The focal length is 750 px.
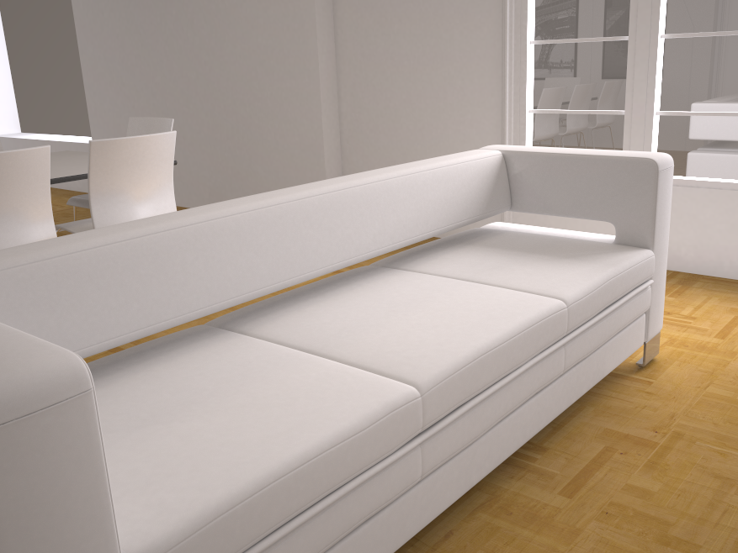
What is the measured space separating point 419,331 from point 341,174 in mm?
3871

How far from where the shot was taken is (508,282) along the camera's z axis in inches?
95.1

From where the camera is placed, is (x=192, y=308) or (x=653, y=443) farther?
(x=653, y=443)

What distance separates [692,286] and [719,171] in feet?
2.12

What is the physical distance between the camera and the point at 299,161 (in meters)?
5.77

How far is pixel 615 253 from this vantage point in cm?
272

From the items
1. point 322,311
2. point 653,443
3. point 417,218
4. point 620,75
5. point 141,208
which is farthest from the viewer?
point 620,75

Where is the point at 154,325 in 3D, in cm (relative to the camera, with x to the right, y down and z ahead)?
(-53, 12, 187)

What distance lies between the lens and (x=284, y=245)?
7.15 feet

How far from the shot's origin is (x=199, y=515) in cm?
126

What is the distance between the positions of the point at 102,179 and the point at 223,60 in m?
2.77

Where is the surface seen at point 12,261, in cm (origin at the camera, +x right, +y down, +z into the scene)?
(-77, -3, 163)

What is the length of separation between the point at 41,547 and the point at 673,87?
3.95m

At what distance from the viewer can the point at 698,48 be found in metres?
3.93

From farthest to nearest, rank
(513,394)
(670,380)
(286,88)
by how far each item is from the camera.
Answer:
1. (286,88)
2. (670,380)
3. (513,394)

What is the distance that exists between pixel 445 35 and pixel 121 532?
4.24 m

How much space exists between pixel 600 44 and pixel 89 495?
3979mm

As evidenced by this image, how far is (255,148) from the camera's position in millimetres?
6051

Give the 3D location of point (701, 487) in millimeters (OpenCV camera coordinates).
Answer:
(971, 618, 2149)

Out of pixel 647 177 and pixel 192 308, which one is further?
pixel 647 177

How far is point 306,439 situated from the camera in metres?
1.48

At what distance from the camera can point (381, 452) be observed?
1.62 metres

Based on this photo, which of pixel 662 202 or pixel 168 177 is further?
pixel 168 177
